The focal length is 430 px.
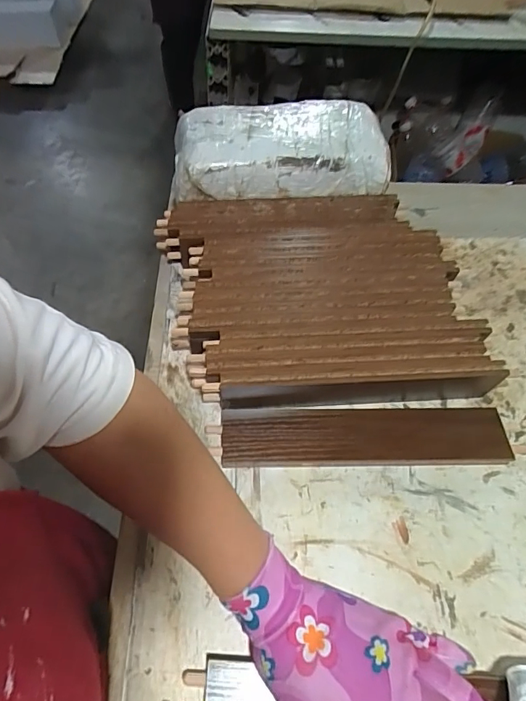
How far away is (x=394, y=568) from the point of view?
0.355 m

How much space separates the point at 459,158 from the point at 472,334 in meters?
1.112

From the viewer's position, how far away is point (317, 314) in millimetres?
420

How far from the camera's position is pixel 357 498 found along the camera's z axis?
1.247ft

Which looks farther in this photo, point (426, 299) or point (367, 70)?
point (367, 70)

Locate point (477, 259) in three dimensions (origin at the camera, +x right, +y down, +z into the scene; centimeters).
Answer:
(26.1, -11.3, 54.7)

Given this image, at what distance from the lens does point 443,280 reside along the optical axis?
0.454 m

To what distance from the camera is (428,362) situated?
1.313ft

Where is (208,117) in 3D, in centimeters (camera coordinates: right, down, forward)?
(-6.4, -27.1, 49.0)

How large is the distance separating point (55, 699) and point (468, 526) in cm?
33.0

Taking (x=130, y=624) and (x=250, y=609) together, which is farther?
(x=130, y=624)

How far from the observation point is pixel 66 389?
0.220 meters

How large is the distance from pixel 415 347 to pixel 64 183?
229.9 centimetres

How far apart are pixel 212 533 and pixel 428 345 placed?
260 millimetres

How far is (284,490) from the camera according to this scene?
377 mm

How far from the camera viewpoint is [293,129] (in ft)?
1.586

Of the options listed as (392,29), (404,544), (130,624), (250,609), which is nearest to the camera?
(250,609)

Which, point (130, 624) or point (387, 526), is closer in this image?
point (130, 624)

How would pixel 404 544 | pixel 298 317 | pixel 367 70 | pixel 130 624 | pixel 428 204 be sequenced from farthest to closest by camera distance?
1. pixel 367 70
2. pixel 428 204
3. pixel 298 317
4. pixel 404 544
5. pixel 130 624

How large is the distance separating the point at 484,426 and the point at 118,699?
14.59 inches

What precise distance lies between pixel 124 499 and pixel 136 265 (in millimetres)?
1822

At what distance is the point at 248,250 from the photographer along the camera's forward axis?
458 mm

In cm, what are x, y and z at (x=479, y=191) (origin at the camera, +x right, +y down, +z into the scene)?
(28.8, -21.4, 60.0)
